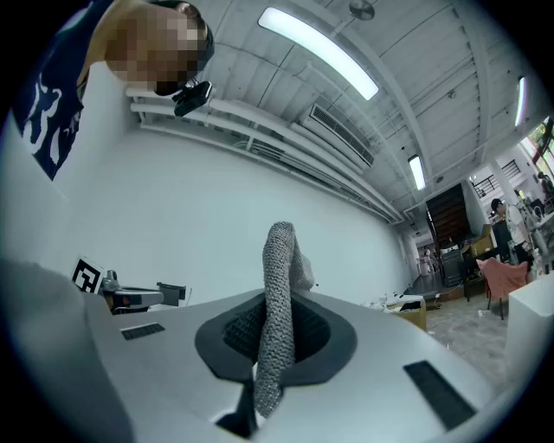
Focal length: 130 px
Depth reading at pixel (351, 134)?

1.40 meters

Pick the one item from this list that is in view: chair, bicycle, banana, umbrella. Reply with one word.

Chair

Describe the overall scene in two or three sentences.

A grey textured piece of material stands upright in the middle of a dark-edged opening on a pale surface. A person with a blurred face leans in at the upper left, and a white wall rises behind. To the right, a large indoor space with ceiling lights holds furniture and other people.

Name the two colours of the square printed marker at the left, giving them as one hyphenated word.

Black-and-white

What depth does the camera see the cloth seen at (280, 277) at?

0.09 meters

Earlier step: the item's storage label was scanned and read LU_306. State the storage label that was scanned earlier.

The storage label scanned earlier was LU_306.

